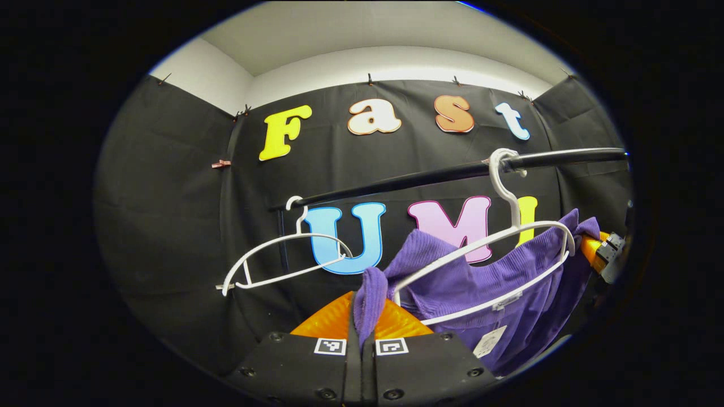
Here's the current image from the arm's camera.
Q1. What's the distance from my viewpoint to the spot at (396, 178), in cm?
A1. 22.5

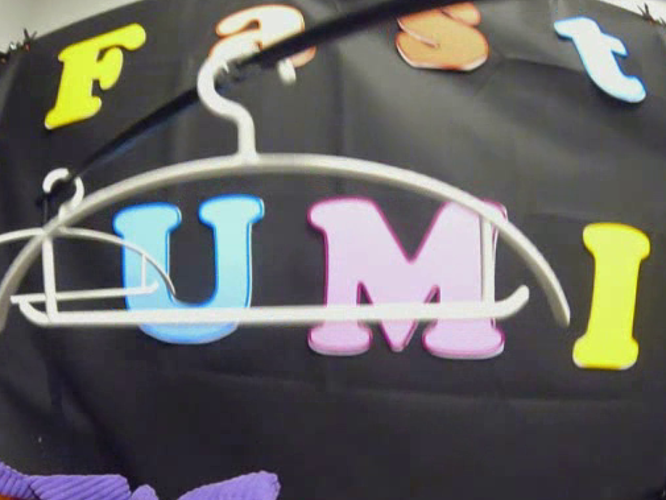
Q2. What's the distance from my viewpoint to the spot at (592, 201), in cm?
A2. 69.4

